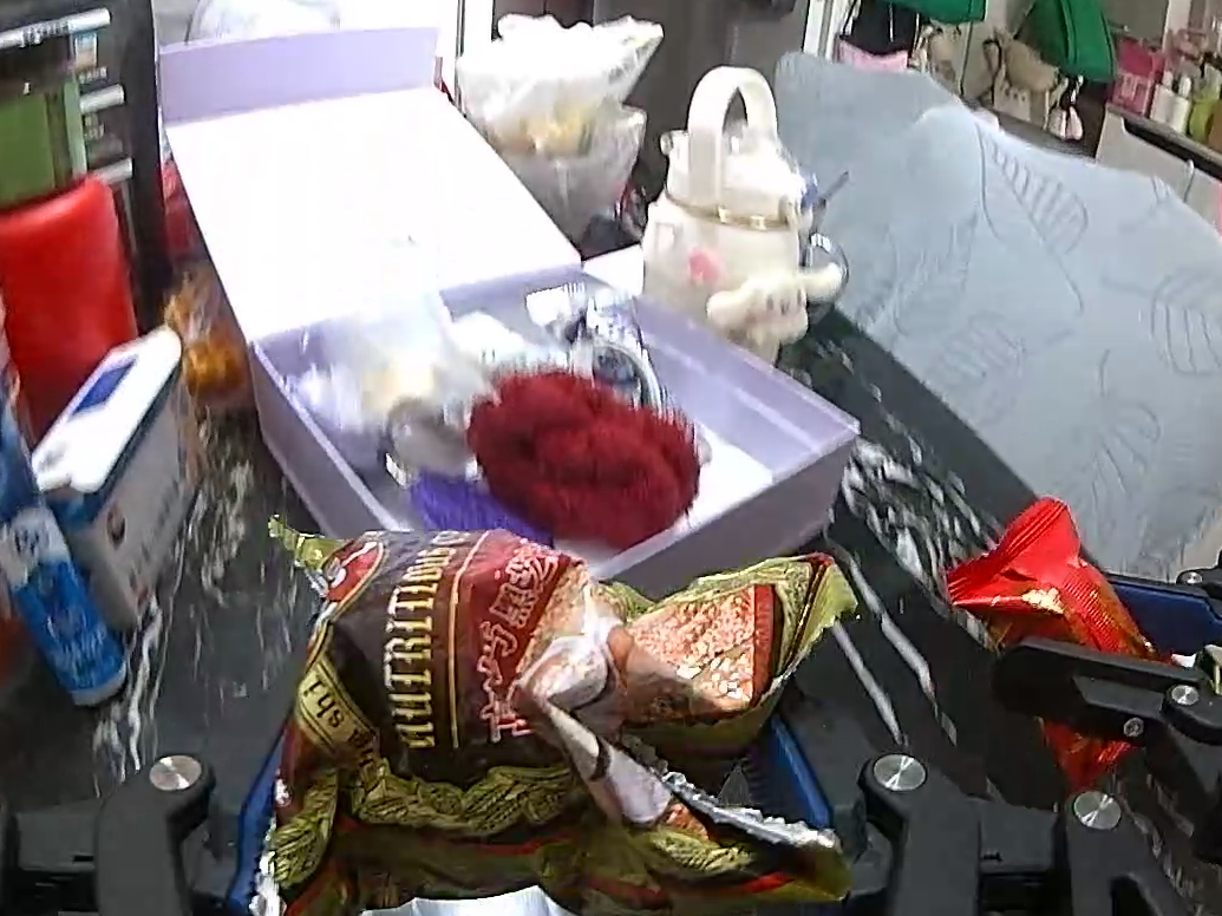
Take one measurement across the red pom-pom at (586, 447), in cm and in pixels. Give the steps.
Physical size ≈ 6.7 cm
Endpoints: (549, 529), (611, 392)
Size in the image = sqrt((611 - 549)^2 + (529 - 392)^2) = 150 px
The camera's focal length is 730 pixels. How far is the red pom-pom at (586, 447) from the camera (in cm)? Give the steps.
Depth = focal length * physical size / size in the image = 730 * 6.7 / 150 = 32.6 cm
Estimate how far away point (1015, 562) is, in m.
0.144
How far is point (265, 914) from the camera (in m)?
0.063
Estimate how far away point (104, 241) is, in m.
0.304
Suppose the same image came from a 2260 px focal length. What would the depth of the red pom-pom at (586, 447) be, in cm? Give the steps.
Depth = focal length * physical size / size in the image = 2260 * 6.7 / 150 = 100.9 cm
